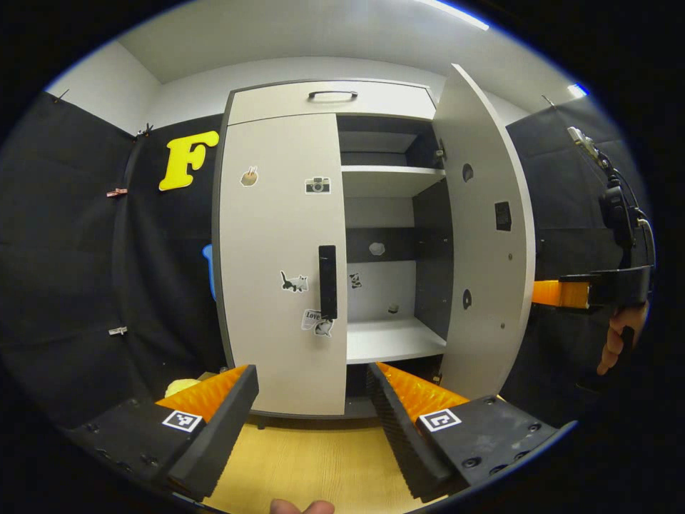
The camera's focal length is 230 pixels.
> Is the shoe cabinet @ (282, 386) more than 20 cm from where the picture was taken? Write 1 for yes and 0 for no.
1
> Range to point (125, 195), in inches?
26.4 in
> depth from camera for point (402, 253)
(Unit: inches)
29.6 in
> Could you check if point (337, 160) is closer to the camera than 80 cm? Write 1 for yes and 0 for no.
1
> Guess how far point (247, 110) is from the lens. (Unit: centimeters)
41.3 cm
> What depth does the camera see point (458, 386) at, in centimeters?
36.6 cm
